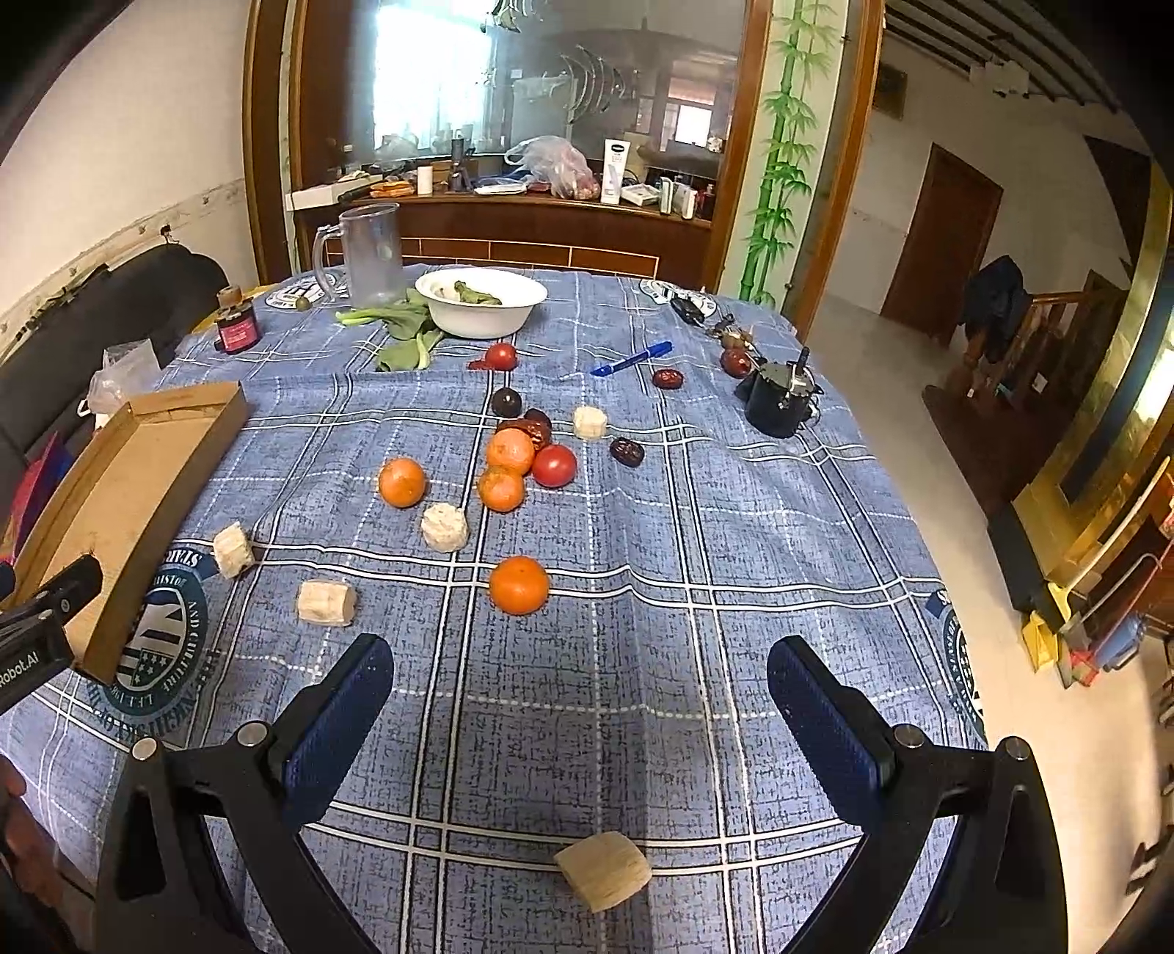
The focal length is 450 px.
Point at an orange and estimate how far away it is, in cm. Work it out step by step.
Position in the image: (519, 588)
Endpoints: (489, 585), (549, 585)
Span in the image = 549 − 489 = 60 px
Physical span ≈ 3.3 cm
Distance = focal length × physical span ÷ span in the image = 450 × 3.3 ÷ 60 = 24.8 cm
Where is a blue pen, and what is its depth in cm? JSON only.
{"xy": [658, 349], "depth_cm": 48.9}
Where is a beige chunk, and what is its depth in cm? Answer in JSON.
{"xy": [323, 601], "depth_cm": 21.6}
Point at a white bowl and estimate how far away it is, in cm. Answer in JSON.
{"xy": [519, 293], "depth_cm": 50.1}
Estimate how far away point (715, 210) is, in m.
0.815
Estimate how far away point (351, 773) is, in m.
0.172
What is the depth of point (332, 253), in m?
1.046
